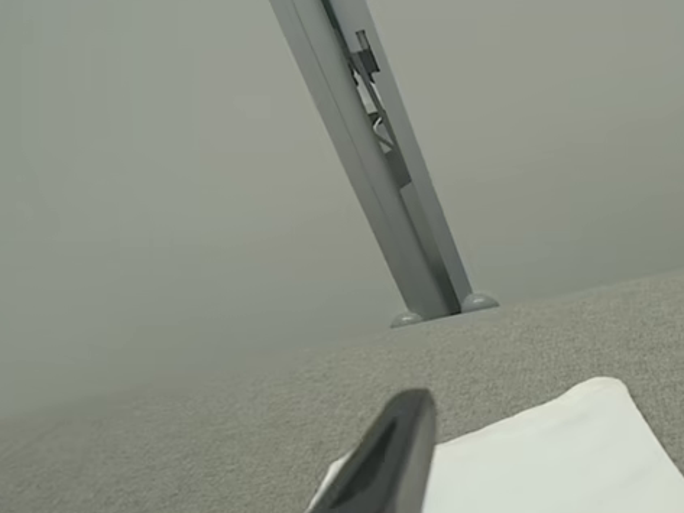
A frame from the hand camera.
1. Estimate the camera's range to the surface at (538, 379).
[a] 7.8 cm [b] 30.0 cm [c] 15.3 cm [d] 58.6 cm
b
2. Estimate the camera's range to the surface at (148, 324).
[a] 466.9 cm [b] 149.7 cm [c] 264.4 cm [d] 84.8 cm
d
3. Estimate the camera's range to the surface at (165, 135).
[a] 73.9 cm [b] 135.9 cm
a
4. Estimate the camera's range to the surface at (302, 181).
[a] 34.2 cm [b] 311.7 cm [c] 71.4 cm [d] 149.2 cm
c
